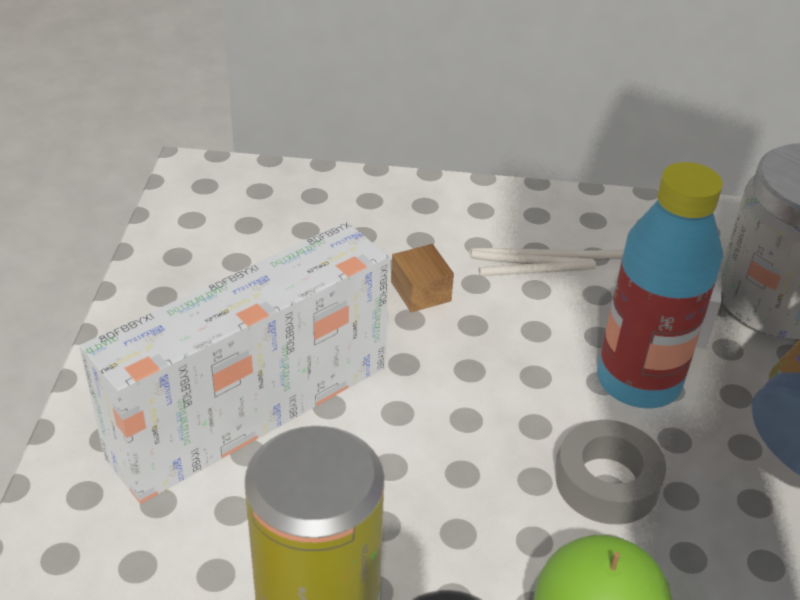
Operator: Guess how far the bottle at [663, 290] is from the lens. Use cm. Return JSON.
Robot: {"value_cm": 56.5}
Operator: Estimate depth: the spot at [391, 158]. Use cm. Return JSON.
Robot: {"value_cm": 108.3}
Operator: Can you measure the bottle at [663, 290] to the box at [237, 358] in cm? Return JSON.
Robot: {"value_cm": 22.1}
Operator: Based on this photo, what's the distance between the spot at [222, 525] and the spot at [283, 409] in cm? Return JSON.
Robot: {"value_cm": 7.4}
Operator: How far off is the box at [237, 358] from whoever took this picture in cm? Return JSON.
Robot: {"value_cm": 54.7}
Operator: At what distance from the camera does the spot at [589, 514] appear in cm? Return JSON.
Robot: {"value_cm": 56.3}
